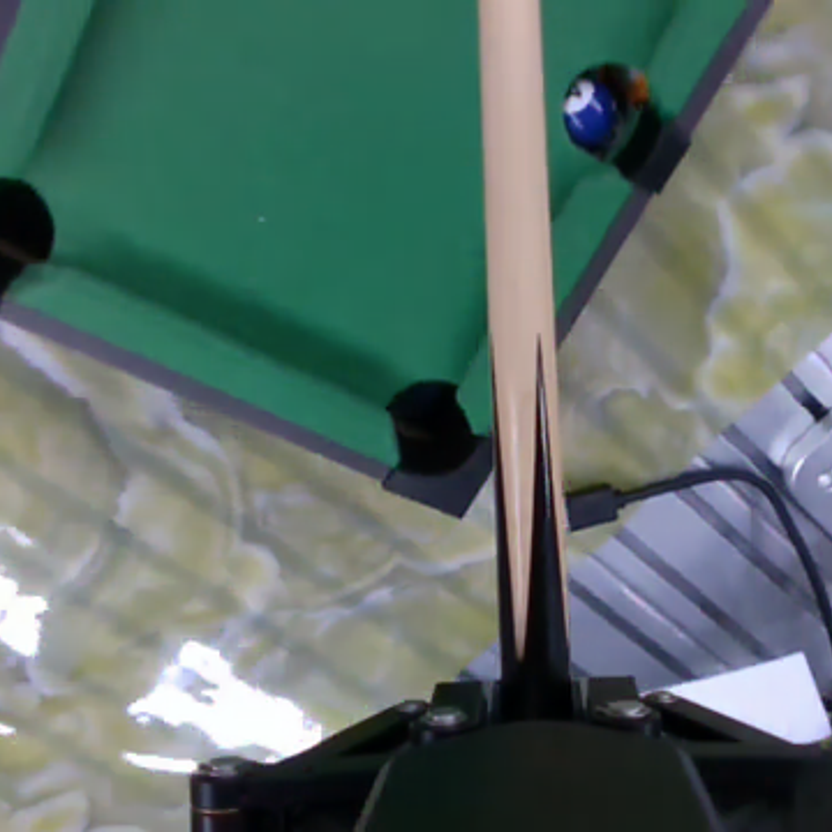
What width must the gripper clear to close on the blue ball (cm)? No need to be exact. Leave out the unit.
2

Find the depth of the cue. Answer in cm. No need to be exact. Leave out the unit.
17

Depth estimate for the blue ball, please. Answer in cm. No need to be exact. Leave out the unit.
41

